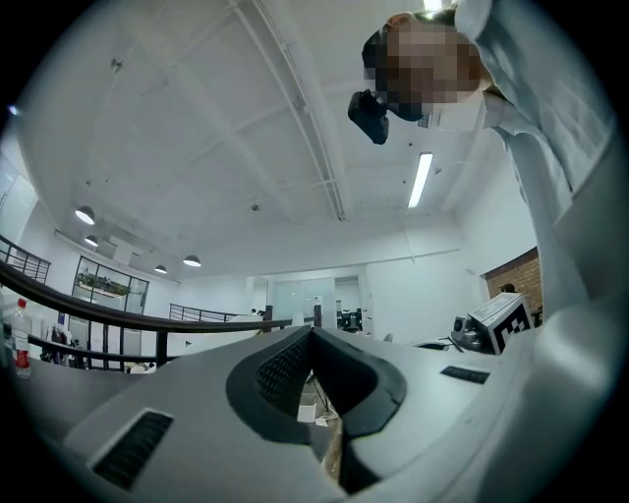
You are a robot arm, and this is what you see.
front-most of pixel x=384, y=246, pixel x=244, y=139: pixel x=244, y=139
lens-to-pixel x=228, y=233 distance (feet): 15.6
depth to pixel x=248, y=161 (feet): 7.5
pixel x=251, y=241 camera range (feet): 14.6
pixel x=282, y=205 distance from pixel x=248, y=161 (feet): 4.4
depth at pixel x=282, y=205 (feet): 11.3
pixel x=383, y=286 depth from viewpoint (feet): 10.1
